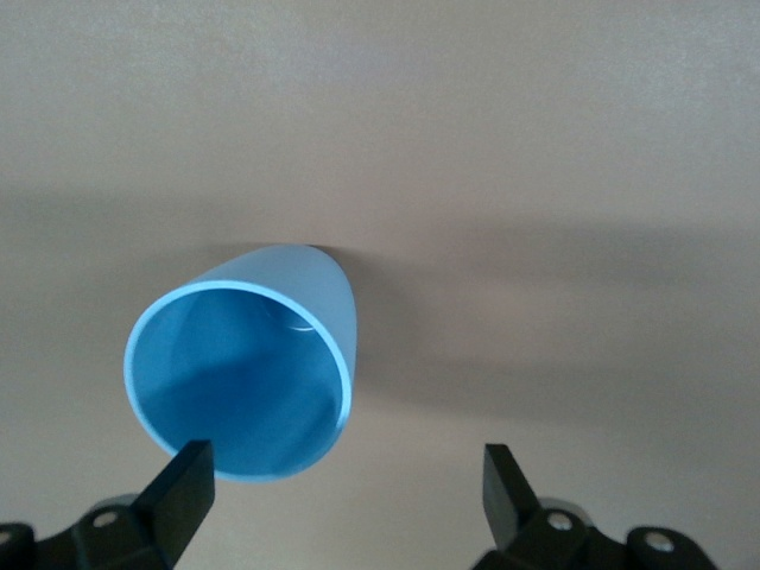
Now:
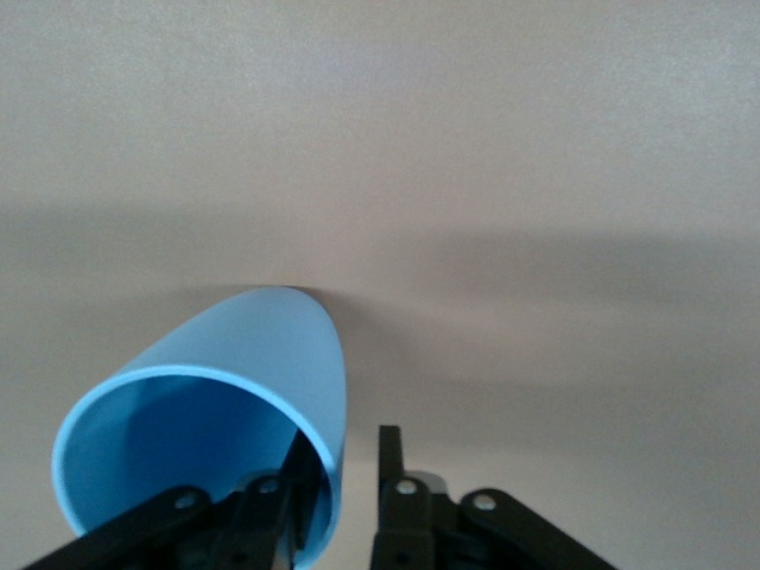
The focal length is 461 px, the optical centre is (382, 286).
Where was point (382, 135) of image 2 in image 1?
[386, 125]
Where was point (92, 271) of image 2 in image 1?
[130, 242]
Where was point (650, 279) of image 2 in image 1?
[616, 252]
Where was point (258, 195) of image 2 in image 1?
[277, 176]
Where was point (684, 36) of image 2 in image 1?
[647, 42]
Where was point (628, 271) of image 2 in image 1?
[598, 245]
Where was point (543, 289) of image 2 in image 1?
[524, 260]
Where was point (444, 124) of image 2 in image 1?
[440, 115]
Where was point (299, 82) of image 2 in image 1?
[315, 78]
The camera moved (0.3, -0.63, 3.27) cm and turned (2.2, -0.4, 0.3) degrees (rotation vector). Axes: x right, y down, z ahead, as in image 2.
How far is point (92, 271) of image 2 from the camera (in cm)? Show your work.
Same point in image 1: (130, 242)
Lens distortion: small
With the camera's turn undone = (130, 242) rotated by (-2.2, 0.4, -0.3) degrees = (135, 261)
Disparity in x = 135 − 92 = 43 px
Pixels from centre = 135 − 382 = -247 px
Depth = (focal length × move right − pixels from centre × move ahead) / disparity = (461 × 0.3 − (-247) × 3.27) / 43 = (138.3 − (-807.69)) / 43 = 945.99 / 43 = 22.0 cm
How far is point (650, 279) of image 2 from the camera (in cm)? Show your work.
Same point in image 1: (616, 252)
Lens distortion: small
With the camera's turn undone = (616, 252) rotated by (-2.2, 0.4, -0.3) degrees = (619, 268)
Disparity in x = 619 − 650 = -31 px
Pixels from centre = 619 − 382 = 237 px
Depth = (focal length × move right − pixels from centre × move ahead) / disparity = (461 × 0.3 − 237 × 3.27) / (-31) = (138.3 − 774.99) / (-31) = -636.69 / (-31) = 20.5 cm
